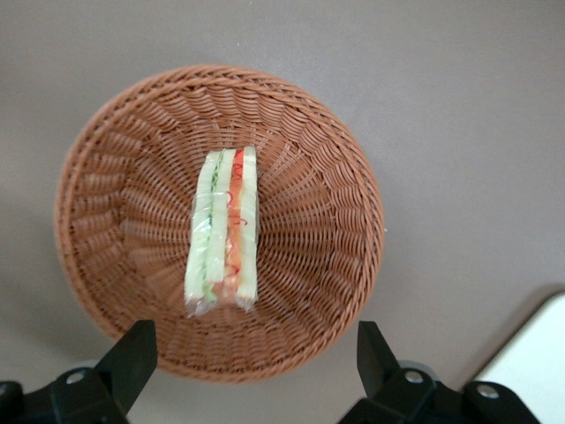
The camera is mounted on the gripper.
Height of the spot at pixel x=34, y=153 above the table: 0.0 cm
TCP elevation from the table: 19.7 cm
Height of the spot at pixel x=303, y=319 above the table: 2.7 cm
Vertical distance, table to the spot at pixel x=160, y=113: 3.4 cm
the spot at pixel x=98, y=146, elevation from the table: 4.8 cm
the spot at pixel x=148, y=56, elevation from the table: 0.0 cm
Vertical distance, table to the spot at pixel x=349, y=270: 3.6 cm
